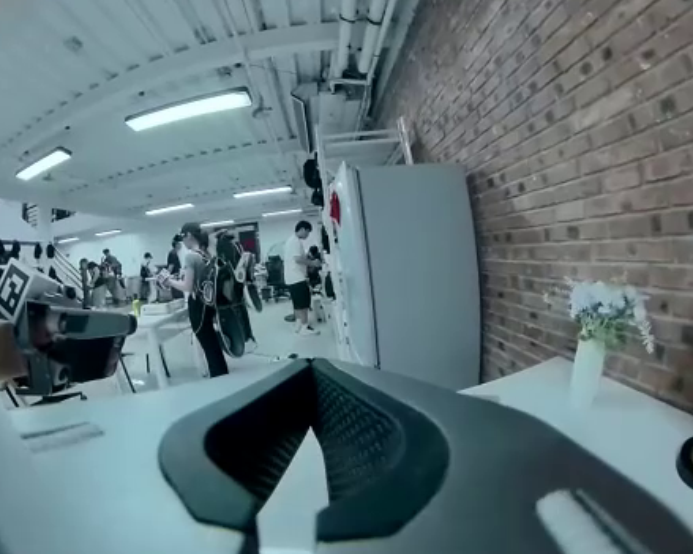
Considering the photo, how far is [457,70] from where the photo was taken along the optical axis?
0.85 meters

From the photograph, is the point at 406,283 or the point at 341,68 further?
the point at 341,68

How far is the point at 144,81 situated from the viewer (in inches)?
43.01

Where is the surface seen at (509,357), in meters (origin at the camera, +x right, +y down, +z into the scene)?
(0.720, 0.368, 0.964)

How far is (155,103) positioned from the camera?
62.11 inches

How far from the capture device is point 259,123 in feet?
8.38

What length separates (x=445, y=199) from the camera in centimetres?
96.1

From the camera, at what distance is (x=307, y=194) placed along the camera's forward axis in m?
3.56

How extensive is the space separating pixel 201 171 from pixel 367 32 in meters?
3.23

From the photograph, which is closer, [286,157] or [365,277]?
[365,277]

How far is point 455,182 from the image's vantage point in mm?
961

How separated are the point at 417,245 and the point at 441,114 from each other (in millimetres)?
802

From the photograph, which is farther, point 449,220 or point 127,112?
point 127,112

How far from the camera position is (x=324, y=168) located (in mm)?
1388

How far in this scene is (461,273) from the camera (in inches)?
39.79

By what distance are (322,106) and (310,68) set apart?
1.296ft

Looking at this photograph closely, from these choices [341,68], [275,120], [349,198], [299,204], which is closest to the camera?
[349,198]

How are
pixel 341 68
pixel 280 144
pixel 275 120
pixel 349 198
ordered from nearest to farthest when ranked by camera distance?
1. pixel 349 198
2. pixel 341 68
3. pixel 275 120
4. pixel 280 144

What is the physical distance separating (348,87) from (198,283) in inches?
88.65

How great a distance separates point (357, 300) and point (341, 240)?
313 mm

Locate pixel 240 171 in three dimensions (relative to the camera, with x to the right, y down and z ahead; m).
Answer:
(-1.674, -1.674, 3.302)

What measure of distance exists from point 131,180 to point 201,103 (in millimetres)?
2906

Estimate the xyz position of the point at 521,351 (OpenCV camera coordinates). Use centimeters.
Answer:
(72.1, 31.9, 88.4)
